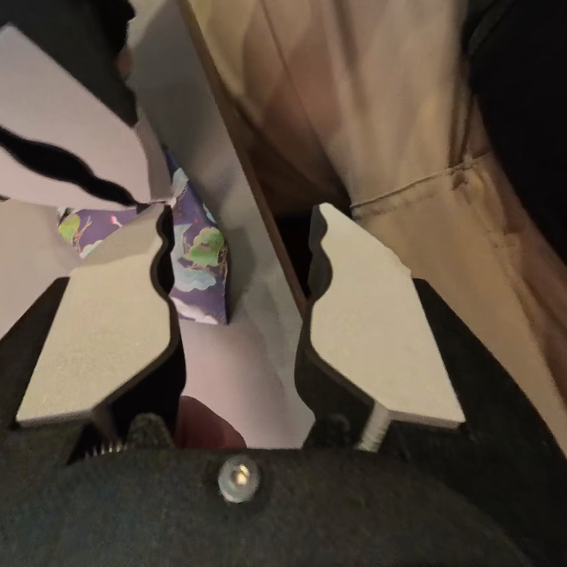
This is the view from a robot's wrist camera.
1. What's the depth to the point at x=19, y=208? Use a full sentence.
In this image, the depth of the point at x=19, y=208 is roughly 0.171 meters.
2. Quick one: how much further out is the point at x=503, y=183 than the point at x=11, y=19? Use a full sentence.
The depth gap between the point at x=11, y=19 and the farther point at x=503, y=183 is 0.094 meters.
3. From the camera, how far is the point at x=54, y=308? Use a full sentence.
Measured from the camera, the point at x=54, y=308 is 0.077 meters away.
4. What's the straight distance from the point at x=503, y=183 over to the point at x=68, y=330? Use a full sentence.
The distance of the point at x=503, y=183 from the point at x=68, y=330 is about 0.171 meters.
5. depth from camera for the point at x=210, y=272
Use a full sentence.
The distance between the lens and the point at x=210, y=272 is 0.162 meters.
6. How far off is the point at x=358, y=527 from whoever took this picture? Use a full sentence.
By my estimate, the point at x=358, y=527 is 0.051 meters from the camera.
